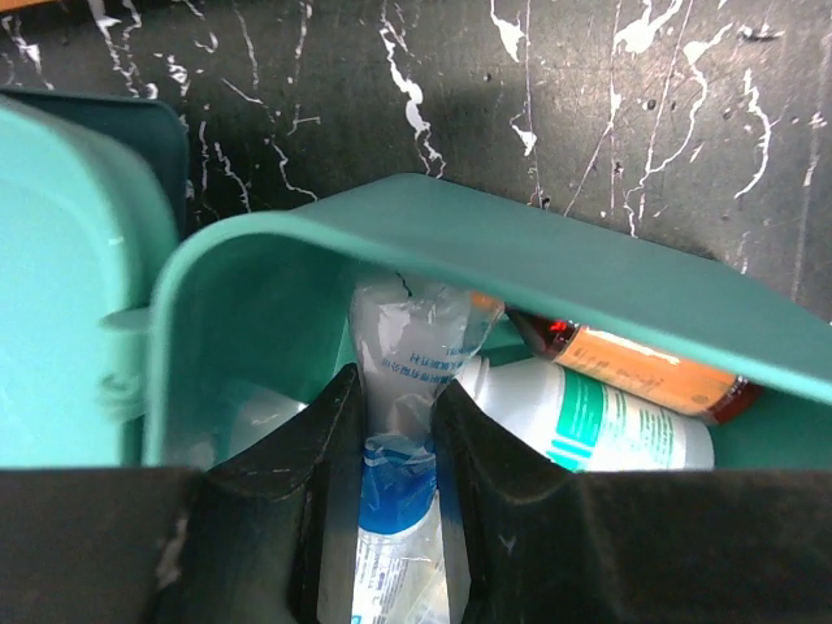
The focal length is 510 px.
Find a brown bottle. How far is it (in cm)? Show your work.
Location: (692, 389)
Edge pixels: (521, 333), (747, 407)
Size in the image = √((747 - 521)² + (407 - 333)²) = 238 px
Physical size ≈ 7.1 cm
Distance = focal length × physical size / size in the image = 510 × 7.1 / 238 = 15.2 cm
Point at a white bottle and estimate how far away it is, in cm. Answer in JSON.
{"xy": [579, 421], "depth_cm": 16.6}
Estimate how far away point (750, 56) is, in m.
0.160
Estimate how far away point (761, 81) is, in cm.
16.1
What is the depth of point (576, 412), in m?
0.166
